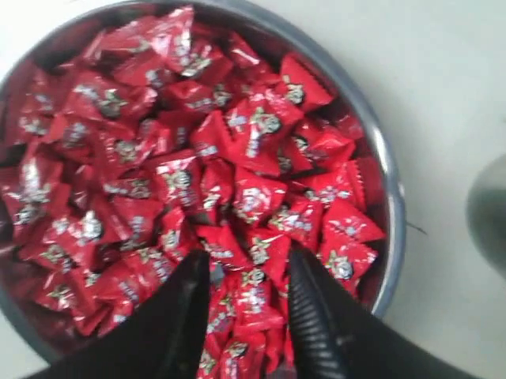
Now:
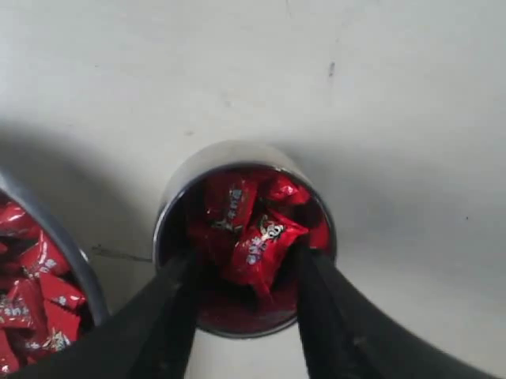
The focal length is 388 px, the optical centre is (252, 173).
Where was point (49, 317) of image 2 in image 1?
[328, 240]
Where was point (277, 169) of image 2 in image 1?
out of view
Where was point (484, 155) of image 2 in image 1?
out of view
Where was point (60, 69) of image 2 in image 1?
[412, 22]
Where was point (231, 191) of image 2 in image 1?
out of view
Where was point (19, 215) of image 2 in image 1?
[339, 144]
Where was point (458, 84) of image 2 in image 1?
out of view
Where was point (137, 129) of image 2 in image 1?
[456, 99]
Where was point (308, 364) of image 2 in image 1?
on the gripper
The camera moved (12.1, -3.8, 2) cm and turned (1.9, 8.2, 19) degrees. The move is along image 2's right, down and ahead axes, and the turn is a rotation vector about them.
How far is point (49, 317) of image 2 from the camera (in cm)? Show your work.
Match in image 1: (328, 240)
Lens distortion: small
Corrected for the turn = (328, 240) rotated by (-1.9, -8.2, -19) degrees = (292, 233)
Parallax in x = 292 - 49 = 243 px
Pixels from centre = 292 - 252 = 40 px
Depth = (focal length * move right - pixels from centre * move ahead) / parallax = (388 * 12.1 - 40 * 2) / 243 = (4694.8 - 80) / 243 = 4614.8 / 243 = 19.0 cm
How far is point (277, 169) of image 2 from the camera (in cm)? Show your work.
Match in image 1: out of view, so can't triangulate
Estimated depth ≈ 13.7 cm
